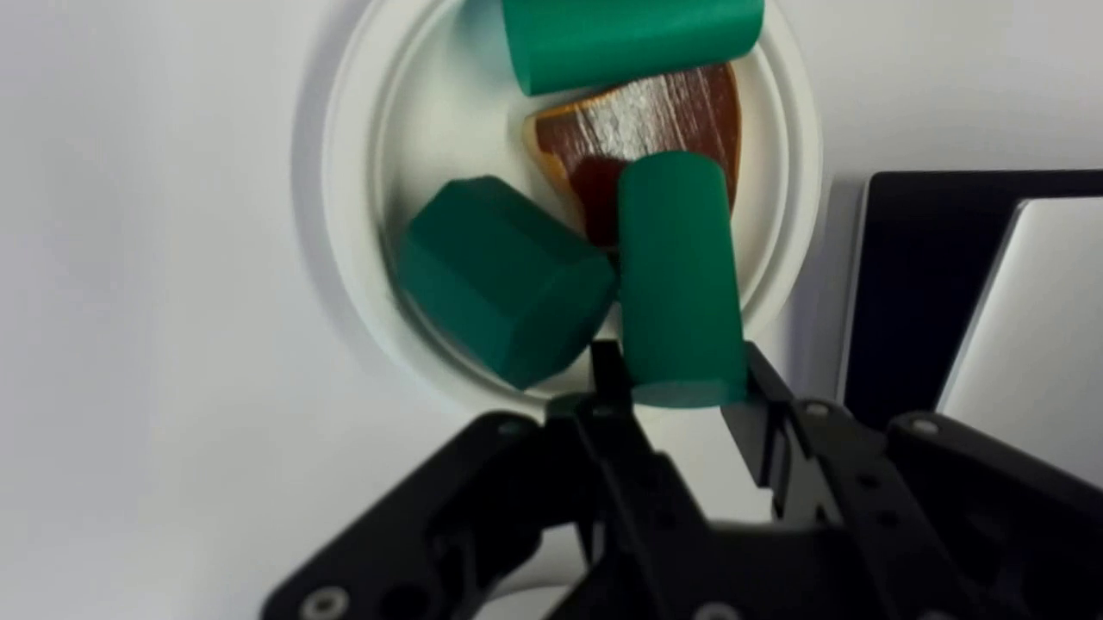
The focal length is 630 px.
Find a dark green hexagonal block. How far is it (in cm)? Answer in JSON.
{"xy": [508, 285], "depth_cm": 14.4}
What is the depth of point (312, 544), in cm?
18.8
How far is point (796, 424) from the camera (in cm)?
12.2
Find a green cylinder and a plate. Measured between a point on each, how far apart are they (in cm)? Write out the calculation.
Green cylinder: at (680, 259), depth: about 15.1 cm
Plate: at (352, 173), depth: about 16.2 cm
Offset in the image plane: about 8.5 cm
Depth offset = 16.2 - 15.1 = 1.1 cm
Straight-line distance = sqrt(offset in the image plane^2 + depth offset^2) = sqrt(8.5^2 + 1.1^2) = 8.6 cm
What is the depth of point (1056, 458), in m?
0.236
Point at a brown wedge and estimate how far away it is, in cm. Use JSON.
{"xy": [638, 121], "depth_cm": 17.3}
